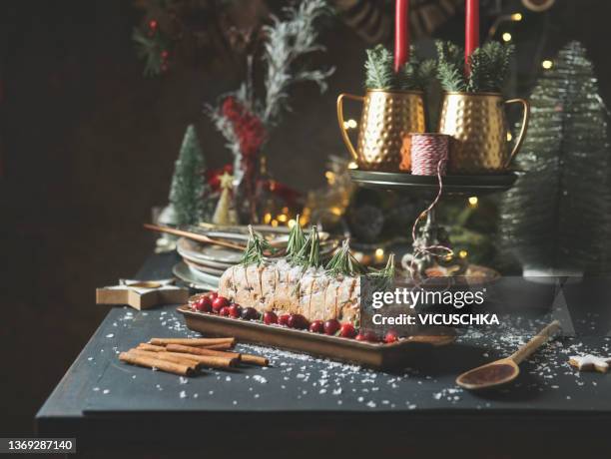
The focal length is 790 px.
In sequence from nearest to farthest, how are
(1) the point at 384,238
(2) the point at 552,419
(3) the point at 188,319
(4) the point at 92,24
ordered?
(2) the point at 552,419, (3) the point at 188,319, (1) the point at 384,238, (4) the point at 92,24

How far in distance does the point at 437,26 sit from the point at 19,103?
130 centimetres

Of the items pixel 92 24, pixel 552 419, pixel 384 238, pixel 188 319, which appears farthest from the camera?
pixel 92 24

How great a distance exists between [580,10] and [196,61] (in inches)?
45.3

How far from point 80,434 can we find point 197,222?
1.14m

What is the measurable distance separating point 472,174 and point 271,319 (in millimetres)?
402

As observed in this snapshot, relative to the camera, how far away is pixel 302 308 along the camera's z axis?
3.78 feet

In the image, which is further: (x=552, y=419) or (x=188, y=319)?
(x=188, y=319)

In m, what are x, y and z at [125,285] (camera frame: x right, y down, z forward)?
(-0.33, 0.10, 1.46)

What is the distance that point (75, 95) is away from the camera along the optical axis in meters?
2.47

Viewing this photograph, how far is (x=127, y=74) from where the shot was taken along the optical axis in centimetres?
246

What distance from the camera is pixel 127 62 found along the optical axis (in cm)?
245

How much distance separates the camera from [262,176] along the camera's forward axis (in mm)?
1981

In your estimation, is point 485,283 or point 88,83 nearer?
point 485,283

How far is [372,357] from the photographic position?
1045mm

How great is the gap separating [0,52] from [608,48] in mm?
1828

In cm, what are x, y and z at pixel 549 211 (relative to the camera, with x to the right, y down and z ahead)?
(51, -4, 164)

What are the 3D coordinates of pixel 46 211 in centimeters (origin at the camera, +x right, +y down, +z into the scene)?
(-83, -6, 252)

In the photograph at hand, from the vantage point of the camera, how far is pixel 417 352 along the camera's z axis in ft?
3.54

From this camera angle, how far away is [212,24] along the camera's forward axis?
235 centimetres

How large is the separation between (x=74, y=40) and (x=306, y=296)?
63.9 inches

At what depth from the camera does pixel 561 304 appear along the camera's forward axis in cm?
138

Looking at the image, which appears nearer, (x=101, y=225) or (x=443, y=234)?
(x=443, y=234)
